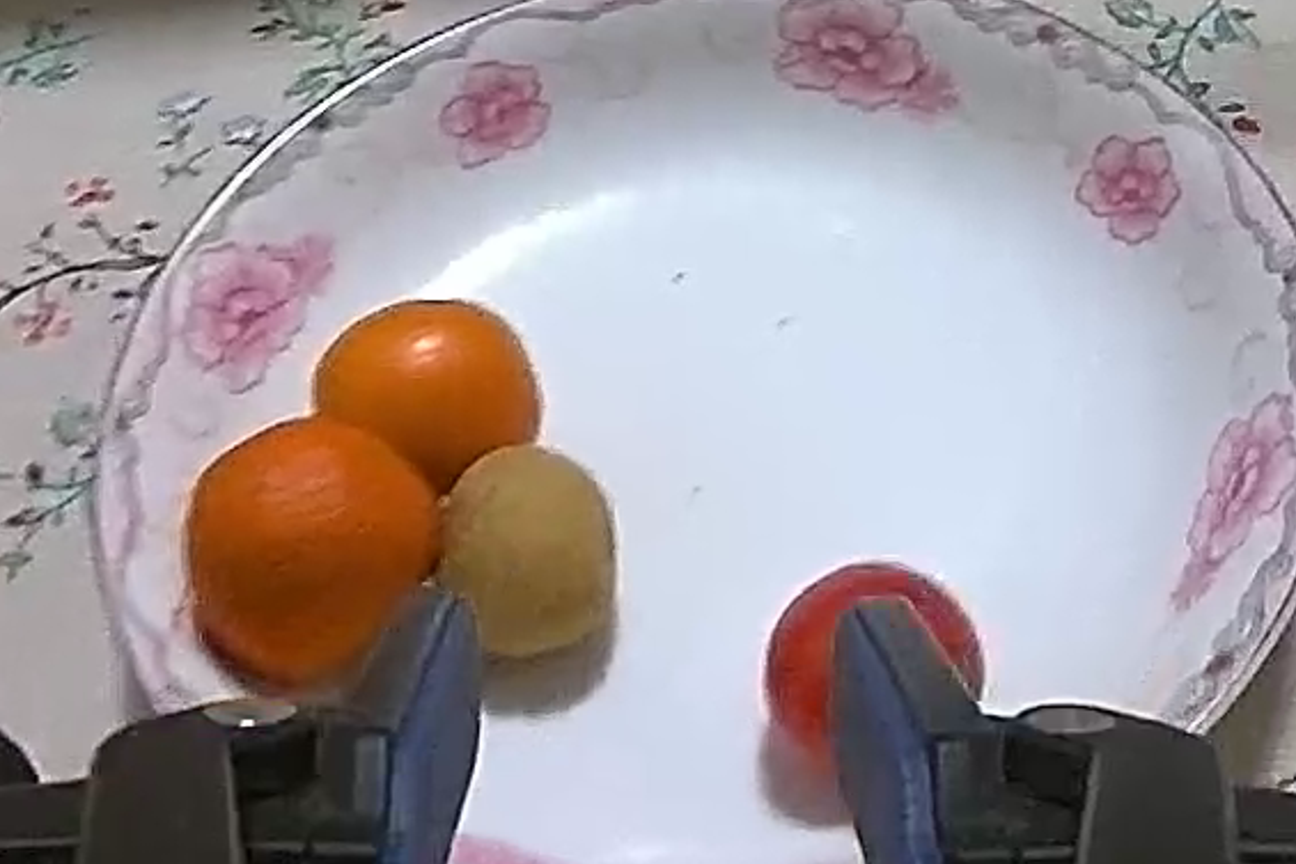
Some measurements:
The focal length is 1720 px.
Moving the white floral plate at [1212, 257] the least distance sideways to touch a side border, which border, right or left, would it touch? -> right
Relative to the white floral plate at [1212, 257], is steering to the right a move toward or away from it? -> toward
